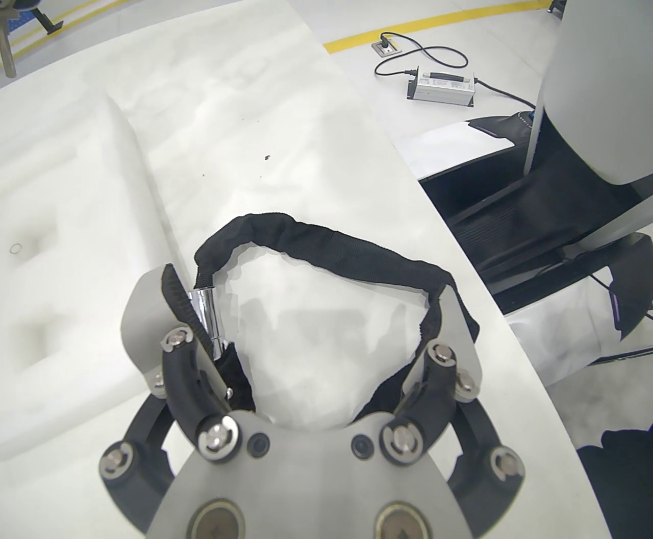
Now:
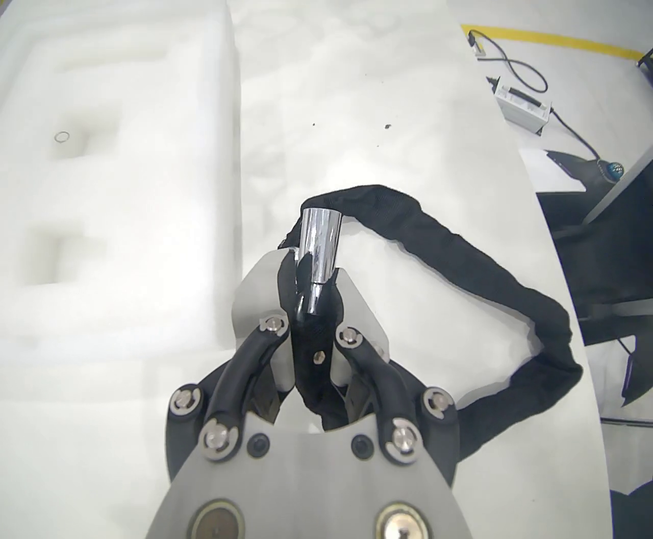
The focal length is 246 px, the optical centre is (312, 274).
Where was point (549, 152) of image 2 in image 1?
[470, 121]
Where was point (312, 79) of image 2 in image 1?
[198, 137]
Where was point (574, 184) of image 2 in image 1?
[500, 143]
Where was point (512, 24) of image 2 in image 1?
[420, 14]
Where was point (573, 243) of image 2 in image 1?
[517, 197]
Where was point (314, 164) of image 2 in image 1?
[208, 208]
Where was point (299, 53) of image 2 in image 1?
[185, 118]
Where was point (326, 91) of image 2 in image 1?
[211, 143]
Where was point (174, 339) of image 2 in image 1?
[90, 388]
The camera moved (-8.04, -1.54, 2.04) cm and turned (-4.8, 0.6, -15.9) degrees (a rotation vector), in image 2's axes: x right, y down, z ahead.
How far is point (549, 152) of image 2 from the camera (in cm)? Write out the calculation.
Match in image 1: (470, 121)
Lens distortion: too large to triangulate
Estimated depth ≈ 53.6 cm
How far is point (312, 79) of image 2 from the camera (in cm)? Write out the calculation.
Match in image 1: (198, 137)
Lens distortion: small
Corrected for the turn = (198, 137) rotated by (4.8, -0.6, 15.9) degrees = (236, 79)
Parallax in x = 236 - 312 = -76 px
Pixels from centre = 236 - 312 = -76 px
Depth = (focal length * move right - pixels from centre * move ahead) / parallax = (246 * (-8.04) - (-76) * 2.04) / (-76) = (-1977.84 - (-155.04)) / (-76) = -1822.8 / (-76) = 24.0 cm
